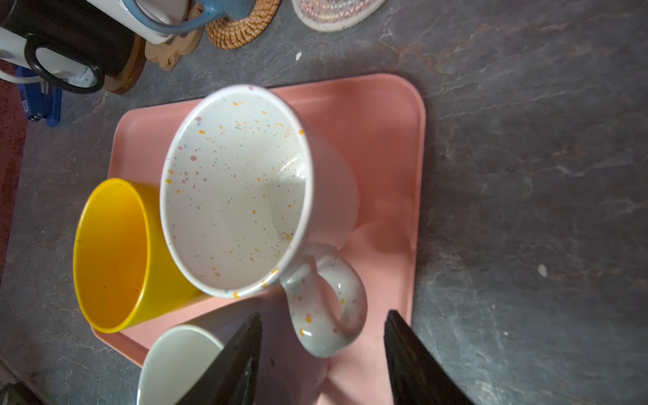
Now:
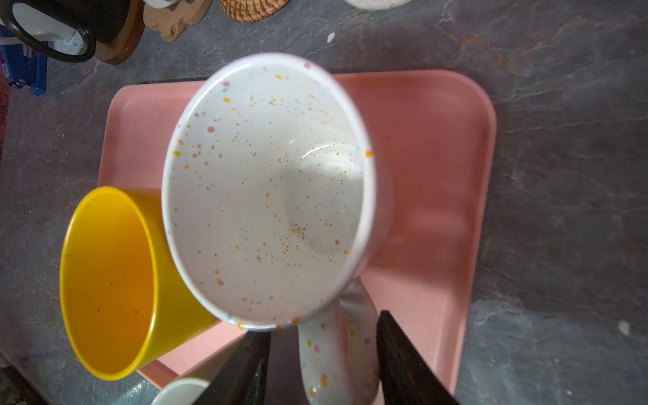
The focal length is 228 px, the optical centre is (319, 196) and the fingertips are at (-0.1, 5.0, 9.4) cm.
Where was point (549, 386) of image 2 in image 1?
[489, 330]
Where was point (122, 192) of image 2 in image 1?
[127, 183]
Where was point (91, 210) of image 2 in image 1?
[100, 200]
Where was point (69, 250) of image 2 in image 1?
[81, 236]
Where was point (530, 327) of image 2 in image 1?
[470, 280]
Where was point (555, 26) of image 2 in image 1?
[468, 33]
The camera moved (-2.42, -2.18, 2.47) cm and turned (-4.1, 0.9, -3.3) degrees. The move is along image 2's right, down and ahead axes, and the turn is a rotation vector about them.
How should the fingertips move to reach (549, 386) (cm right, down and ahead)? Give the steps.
In image 1: (489, 330)
Lens distortion: small
Corrected for the turn = (489, 330) rotated by (4.1, -0.9, 3.3) degrees = (470, 316)
Disparity in x = 470 − 549 = -79 px
Pixels from centre = 470 − 319 = 151 px
Depth = (focal length × move right − pixels from centre × move ahead) / disparity = (228 × (-2.42) − 151 × 2.47) / (-79) = (-551.76 − 372.97) / (-79) = -924.73 / (-79) = 11.7 cm
Right of the camera ≈ 11.8 cm
Down from the camera ≈ 9.2 cm
From the fingertips = (right, down, depth) − fingertips = (11.8, 9.2, 11.7) − (-0.1, 5.0, 9.4) = (11.9, 4.2, 2.3) cm
Between the fingers? no
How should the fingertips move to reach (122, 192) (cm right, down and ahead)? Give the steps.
In image 1: (127, 183)
Lens distortion: small
Corrected for the turn = (127, 183) rotated by (4.1, -0.9, 3.3) degrees = (121, 155)
Disparity in y = 155 − 192 = -37 px
Pixels from centre = 155 − 196 = -41 px
Depth = (focal length × move down − pixels from centre × move ahead) / disparity = (228 × (-2.18) − (-41) × 2.47) / (-37) = (-497.04 − (-101.27)) / (-37) = -395.77 / (-37) = 10.7 cm
Right of the camera = (x − centre x) × depth / focal length = (122 − 319) × 10.7 / 228 = -9.2 cm
Down from the camera = (y − centre y) × depth / focal length = (192 − 196) × 10.7 / 228 = -0.2 cm
From the fingertips = (right, down, depth) − fingertips = (-9.2, -0.2, 10.7) − (-0.1, 5.0, 9.4) = (-9.1, -5.2, 1.3) cm
Between the fingers? no
